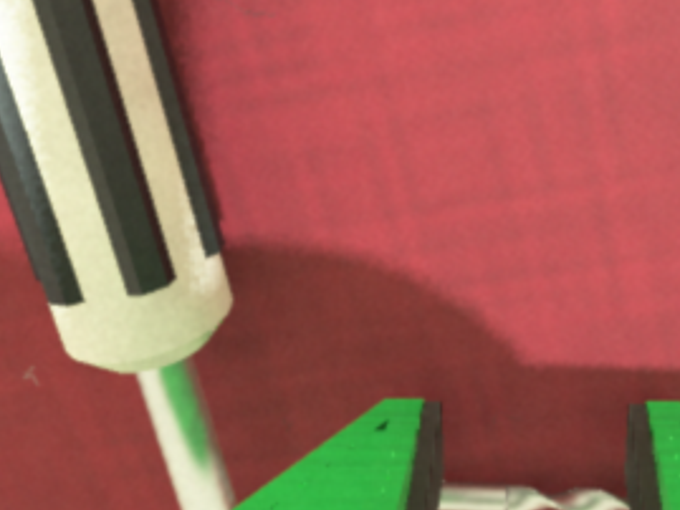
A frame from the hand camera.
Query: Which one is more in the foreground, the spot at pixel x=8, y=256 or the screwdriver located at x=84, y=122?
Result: Looks like the screwdriver located at x=84, y=122.
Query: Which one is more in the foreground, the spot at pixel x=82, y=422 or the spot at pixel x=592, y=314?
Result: Looks like the spot at pixel x=592, y=314.
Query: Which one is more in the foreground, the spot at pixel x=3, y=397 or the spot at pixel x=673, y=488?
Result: Looks like the spot at pixel x=673, y=488.
